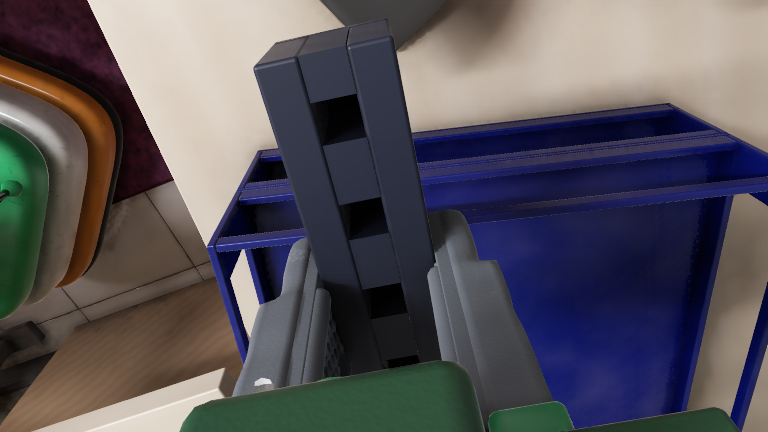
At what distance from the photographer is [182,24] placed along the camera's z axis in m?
0.295

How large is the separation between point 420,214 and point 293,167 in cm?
3.2

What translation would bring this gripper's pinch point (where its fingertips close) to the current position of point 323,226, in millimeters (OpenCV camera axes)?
(-15, -12, -32)

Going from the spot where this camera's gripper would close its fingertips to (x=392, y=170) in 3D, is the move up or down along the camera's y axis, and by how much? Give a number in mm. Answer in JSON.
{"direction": "up", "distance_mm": 25}

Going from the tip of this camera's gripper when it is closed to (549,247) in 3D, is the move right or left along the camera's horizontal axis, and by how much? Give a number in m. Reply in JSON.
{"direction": "right", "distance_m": 0.094}

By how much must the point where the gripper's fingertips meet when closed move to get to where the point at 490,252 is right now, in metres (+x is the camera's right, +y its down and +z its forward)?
(0.060, 0.007, 0.139)

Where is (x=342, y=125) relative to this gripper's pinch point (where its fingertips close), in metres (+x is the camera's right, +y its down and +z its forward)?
(-0.010, -0.036, -0.031)

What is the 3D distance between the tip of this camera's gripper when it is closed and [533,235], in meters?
0.158

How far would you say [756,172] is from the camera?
0.248m

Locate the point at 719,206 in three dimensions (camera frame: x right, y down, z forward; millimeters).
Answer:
(180, -5, 280)

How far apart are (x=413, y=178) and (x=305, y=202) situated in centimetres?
2.6

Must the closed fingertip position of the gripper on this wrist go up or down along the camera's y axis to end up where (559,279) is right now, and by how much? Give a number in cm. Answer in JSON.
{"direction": "down", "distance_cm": 2.3}

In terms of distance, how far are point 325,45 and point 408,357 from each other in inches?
3.74

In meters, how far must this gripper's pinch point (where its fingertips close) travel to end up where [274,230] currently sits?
0.142

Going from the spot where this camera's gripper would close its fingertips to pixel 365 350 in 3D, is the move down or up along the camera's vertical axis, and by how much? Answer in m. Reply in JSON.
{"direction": "down", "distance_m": 0.023}

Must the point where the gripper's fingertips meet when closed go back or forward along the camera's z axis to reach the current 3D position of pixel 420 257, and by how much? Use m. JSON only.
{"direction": "back", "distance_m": 0.027}

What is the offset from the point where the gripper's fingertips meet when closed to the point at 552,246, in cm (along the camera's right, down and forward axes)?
(9.6, 0.3, 13.8)

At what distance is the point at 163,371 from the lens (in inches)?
38.03

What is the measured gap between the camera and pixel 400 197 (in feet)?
0.402

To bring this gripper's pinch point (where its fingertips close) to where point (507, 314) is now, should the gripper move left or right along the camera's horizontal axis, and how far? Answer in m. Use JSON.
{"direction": "right", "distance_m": 0.025}
